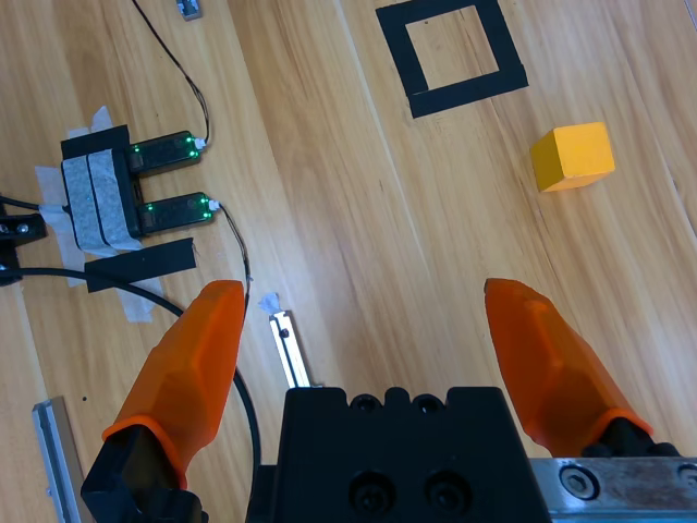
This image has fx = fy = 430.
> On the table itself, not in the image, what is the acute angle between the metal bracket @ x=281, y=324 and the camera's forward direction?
23 deg
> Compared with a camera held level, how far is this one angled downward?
84 deg
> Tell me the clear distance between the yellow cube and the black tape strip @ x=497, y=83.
5.4 cm
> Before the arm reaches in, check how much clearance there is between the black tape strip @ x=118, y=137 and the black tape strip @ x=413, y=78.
22.7 cm
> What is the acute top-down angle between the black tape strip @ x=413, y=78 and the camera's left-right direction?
73 deg
